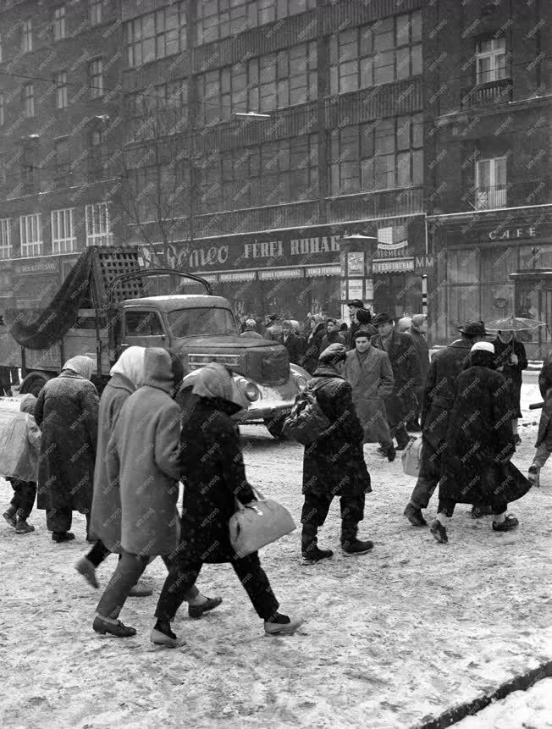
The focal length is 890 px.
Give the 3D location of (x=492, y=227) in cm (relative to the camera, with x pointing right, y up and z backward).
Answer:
(732, 464, -3027)

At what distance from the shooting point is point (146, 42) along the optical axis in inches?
1639

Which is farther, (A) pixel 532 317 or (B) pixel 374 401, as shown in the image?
(A) pixel 532 317

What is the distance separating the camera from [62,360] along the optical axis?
16.2 metres

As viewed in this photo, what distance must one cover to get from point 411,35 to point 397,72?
1.35 metres

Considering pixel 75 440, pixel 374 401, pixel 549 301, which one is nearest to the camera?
pixel 75 440

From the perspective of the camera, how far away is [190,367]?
13219 millimetres

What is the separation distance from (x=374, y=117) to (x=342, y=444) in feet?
93.0

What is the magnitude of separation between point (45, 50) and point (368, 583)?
1896 inches

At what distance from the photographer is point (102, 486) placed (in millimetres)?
5586

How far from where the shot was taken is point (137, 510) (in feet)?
17.0

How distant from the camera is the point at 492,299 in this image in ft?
100

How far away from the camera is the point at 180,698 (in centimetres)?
442

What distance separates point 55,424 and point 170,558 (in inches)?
86.6

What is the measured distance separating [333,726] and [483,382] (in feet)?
12.4

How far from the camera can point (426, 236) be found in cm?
3159

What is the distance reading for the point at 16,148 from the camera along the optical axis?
5041 cm

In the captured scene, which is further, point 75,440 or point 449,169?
point 449,169

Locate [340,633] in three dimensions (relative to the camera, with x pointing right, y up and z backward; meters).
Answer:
(0.38, -1.60, -5.31)

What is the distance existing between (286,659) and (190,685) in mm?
592

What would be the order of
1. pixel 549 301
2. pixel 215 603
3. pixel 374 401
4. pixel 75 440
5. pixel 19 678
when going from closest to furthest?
pixel 19 678
pixel 215 603
pixel 75 440
pixel 374 401
pixel 549 301

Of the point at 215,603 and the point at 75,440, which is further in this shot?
the point at 75,440

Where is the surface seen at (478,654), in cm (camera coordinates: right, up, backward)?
(111, -159, -489)
